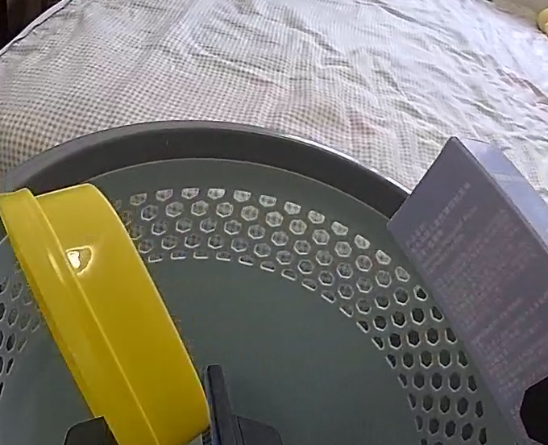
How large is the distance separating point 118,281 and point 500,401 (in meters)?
0.121

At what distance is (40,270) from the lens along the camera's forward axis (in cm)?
7.3

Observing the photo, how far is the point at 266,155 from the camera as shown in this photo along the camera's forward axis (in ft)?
0.869

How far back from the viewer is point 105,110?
0.451 meters

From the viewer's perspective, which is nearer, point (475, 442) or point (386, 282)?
point (475, 442)

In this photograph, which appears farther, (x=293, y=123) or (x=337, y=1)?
(x=337, y=1)

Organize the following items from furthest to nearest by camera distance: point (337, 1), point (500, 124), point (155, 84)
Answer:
point (337, 1)
point (500, 124)
point (155, 84)

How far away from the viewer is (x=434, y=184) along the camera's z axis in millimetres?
156

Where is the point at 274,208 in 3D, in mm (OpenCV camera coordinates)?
(0, -8, 283)

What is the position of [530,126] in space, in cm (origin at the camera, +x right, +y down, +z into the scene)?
(41.7, -15.9, 71.1)

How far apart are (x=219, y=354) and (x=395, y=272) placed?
13.5 centimetres

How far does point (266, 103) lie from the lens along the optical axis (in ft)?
1.723

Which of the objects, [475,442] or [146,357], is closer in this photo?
[146,357]

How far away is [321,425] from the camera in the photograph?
0.307 m

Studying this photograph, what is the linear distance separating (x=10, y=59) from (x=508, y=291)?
0.576 m

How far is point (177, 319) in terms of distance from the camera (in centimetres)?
30.5

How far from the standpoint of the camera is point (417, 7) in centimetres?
100.2

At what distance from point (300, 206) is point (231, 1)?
0.573m

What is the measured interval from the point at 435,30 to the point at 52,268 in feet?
3.265

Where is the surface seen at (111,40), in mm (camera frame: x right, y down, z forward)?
(-186, -224, 550)

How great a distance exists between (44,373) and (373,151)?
1.261ft

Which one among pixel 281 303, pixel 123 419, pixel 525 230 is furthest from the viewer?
pixel 281 303

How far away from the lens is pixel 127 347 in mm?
78
